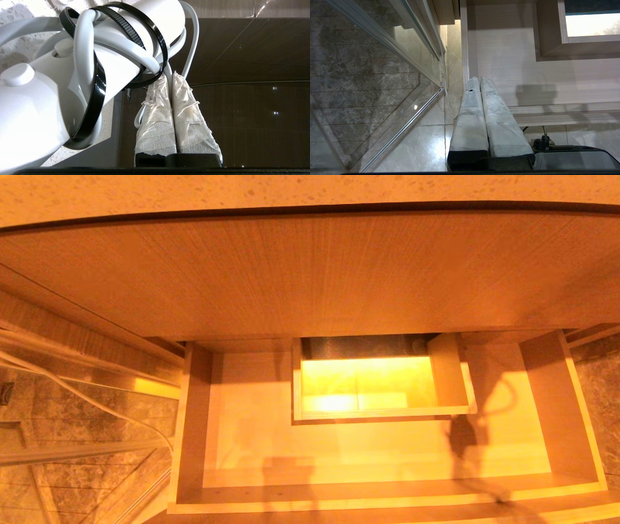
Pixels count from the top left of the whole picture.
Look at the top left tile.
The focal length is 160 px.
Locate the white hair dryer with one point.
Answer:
[48,102]

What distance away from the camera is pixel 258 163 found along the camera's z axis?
1056mm
